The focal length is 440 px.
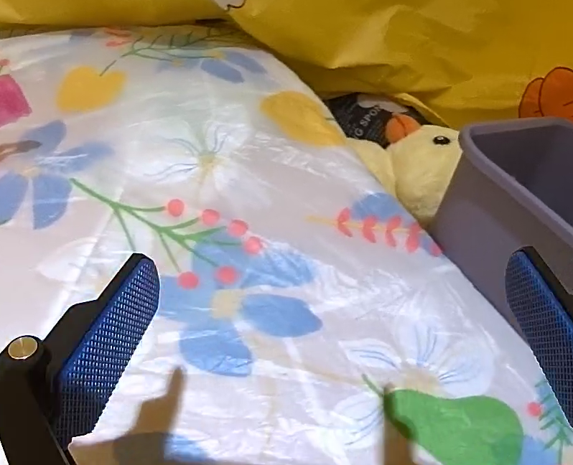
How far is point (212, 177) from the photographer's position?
29.1 cm

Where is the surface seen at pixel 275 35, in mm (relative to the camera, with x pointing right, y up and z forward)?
(-14, 200, 416)

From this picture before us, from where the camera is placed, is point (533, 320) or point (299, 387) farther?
point (299, 387)

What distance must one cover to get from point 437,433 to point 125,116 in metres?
0.294

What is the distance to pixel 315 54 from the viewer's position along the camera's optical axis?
0.468 meters

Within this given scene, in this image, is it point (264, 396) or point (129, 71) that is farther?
point (129, 71)

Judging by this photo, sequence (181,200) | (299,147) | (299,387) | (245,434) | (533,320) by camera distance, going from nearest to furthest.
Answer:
(533,320), (245,434), (299,387), (181,200), (299,147)

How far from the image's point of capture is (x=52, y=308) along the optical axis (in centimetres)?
21.2

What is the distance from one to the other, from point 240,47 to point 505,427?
392 millimetres

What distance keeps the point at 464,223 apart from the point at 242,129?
6.83 inches

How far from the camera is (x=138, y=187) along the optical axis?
275mm

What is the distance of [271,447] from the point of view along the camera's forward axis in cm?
19.0

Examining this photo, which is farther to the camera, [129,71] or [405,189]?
[405,189]

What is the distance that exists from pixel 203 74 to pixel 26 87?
0.159 meters

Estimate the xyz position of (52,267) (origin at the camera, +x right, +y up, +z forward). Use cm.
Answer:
(-13.4, -2.6, 22.8)

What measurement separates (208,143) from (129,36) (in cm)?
15.8

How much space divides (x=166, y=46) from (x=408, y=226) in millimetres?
266

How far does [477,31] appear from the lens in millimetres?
503

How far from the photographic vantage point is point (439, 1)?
0.481 meters

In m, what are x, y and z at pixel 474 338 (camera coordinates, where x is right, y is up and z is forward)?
(0.110, -0.069, 0.244)

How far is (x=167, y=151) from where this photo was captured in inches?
11.64

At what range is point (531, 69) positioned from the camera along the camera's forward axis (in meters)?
0.458

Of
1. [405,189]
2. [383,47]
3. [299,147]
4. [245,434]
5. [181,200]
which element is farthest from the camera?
[383,47]
